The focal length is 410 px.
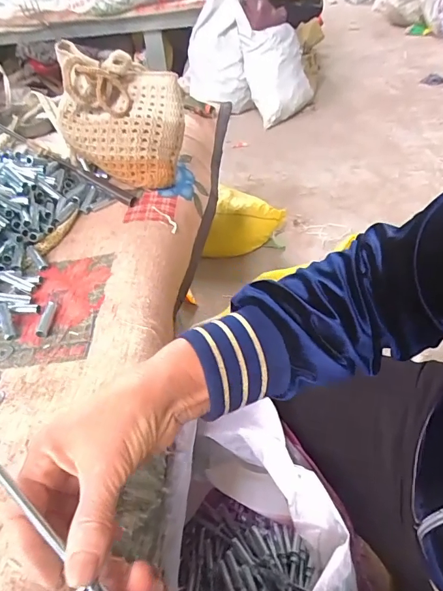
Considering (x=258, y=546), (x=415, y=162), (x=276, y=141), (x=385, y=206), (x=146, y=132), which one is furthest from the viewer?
(x=276, y=141)

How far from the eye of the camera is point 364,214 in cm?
149.1

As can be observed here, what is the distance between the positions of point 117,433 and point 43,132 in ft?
2.433

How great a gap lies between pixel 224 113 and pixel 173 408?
80.5 centimetres

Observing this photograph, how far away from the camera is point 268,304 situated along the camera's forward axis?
305 millimetres

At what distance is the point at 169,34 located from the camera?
2.136 metres

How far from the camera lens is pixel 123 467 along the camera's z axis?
0.765ft

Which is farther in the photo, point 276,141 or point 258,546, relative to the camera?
point 276,141

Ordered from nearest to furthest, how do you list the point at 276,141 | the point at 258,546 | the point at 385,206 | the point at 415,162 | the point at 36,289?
the point at 36,289 < the point at 258,546 < the point at 385,206 < the point at 415,162 < the point at 276,141

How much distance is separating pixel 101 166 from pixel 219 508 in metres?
0.610

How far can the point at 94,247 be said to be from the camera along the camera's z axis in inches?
20.98

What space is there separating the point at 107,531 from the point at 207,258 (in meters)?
1.155

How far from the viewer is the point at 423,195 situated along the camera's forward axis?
61.15 inches

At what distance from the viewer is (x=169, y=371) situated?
0.262m

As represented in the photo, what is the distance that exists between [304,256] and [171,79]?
0.850 m

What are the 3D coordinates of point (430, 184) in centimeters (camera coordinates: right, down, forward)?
(80.9, -43.2, 161.5)

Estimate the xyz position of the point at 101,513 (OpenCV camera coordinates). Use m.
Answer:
(-0.066, 0.119, 0.223)

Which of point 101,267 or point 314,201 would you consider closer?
point 101,267

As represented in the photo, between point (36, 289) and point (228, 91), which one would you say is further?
point (228, 91)

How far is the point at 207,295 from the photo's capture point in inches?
47.44

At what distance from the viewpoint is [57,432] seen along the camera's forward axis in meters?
0.245

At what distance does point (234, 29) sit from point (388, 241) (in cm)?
195.2

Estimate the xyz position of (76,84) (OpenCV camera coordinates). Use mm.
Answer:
(-205, -298, 573)
